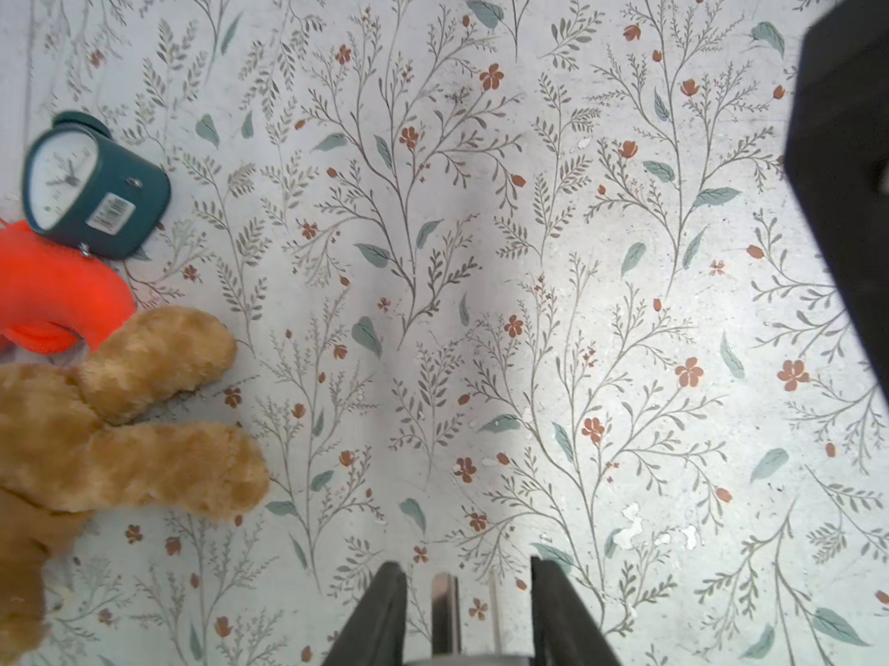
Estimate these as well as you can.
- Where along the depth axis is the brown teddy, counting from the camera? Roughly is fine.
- 0.24 m
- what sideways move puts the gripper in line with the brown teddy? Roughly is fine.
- 0.27 m to the left
